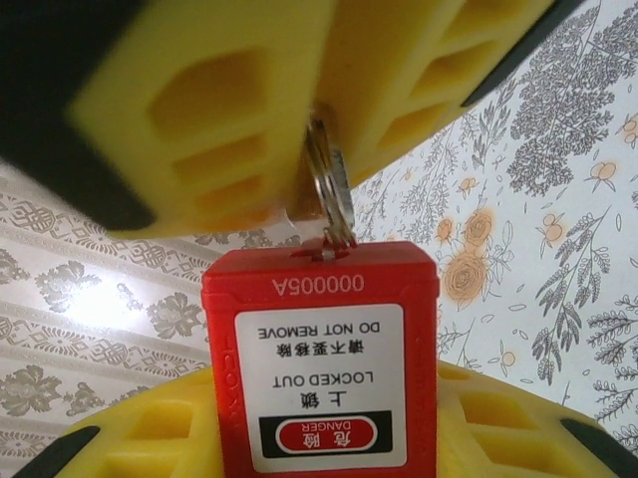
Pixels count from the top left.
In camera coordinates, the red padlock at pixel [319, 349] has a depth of 0.063 m.
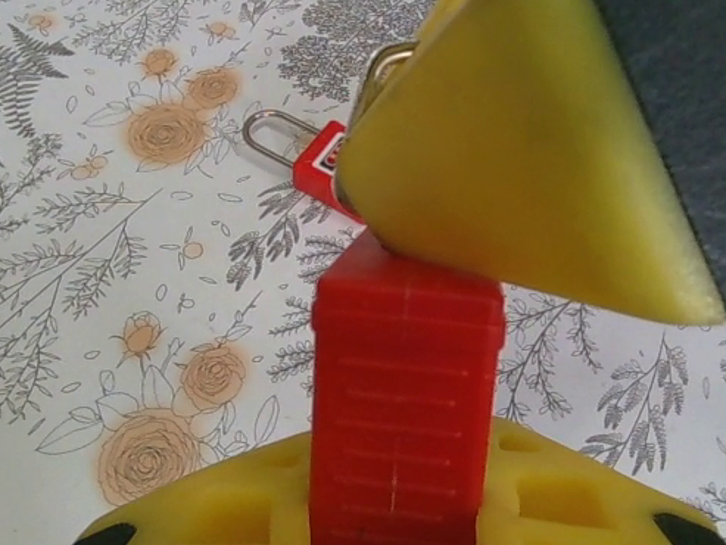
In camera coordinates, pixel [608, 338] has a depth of 0.278 m.
